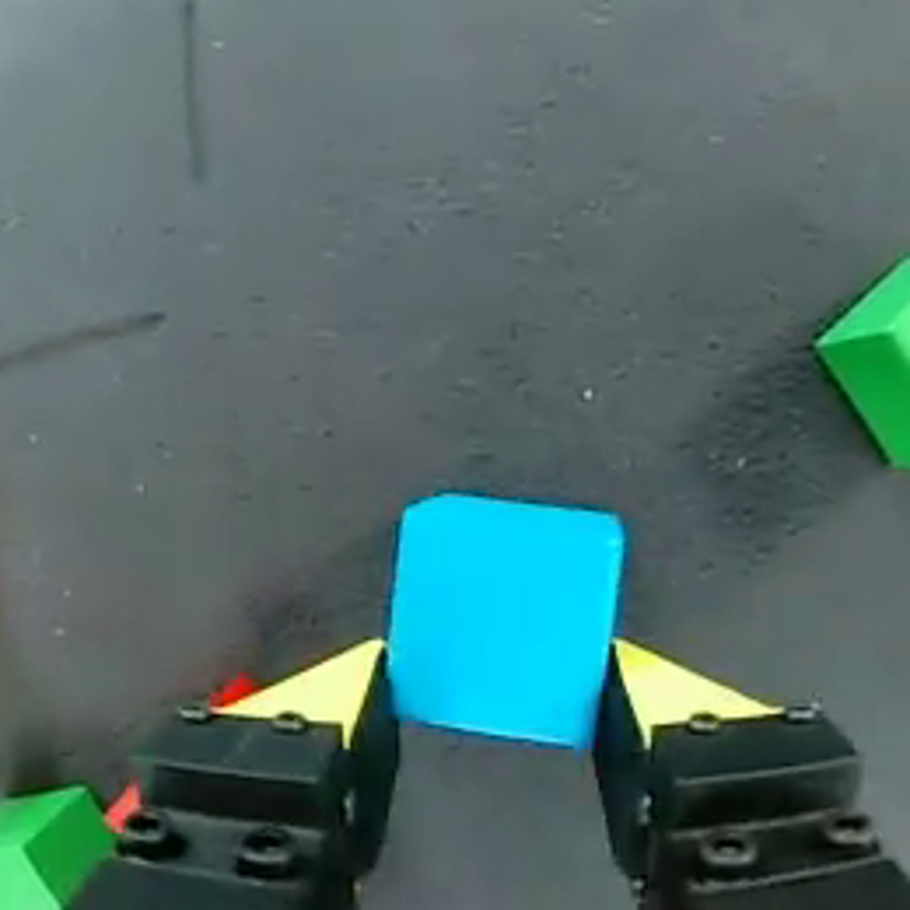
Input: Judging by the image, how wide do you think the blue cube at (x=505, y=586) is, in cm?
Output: 3.1
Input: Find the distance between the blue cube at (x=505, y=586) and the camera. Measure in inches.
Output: 3.9
